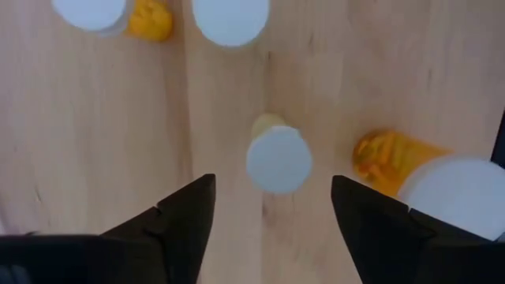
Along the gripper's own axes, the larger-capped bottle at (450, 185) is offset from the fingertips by 0.07 m right, 0.01 m up and 0.01 m back.
